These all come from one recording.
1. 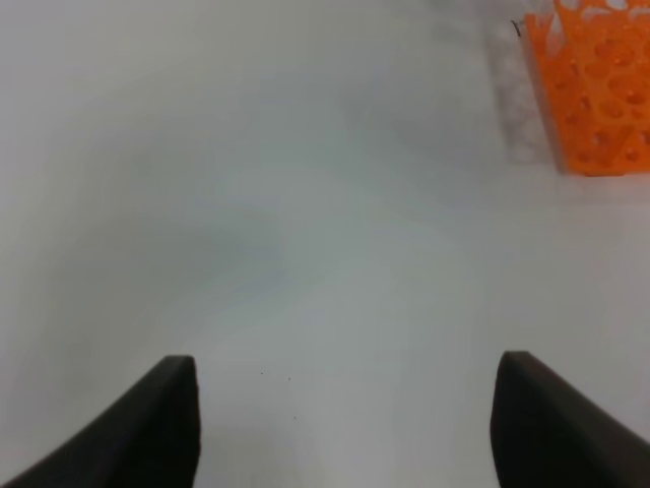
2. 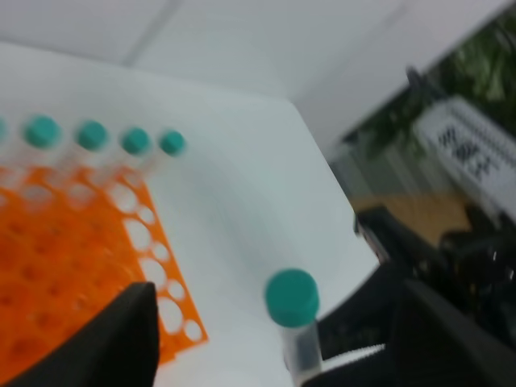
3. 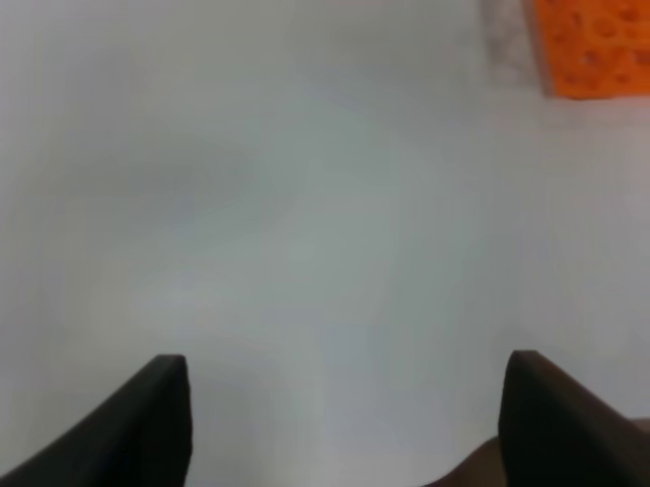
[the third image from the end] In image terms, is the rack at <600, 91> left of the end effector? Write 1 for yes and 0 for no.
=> 0
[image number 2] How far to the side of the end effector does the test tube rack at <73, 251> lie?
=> Left 15 cm
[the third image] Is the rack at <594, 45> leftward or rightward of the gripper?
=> Right
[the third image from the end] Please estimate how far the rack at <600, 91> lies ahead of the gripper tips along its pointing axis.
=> ~32 cm
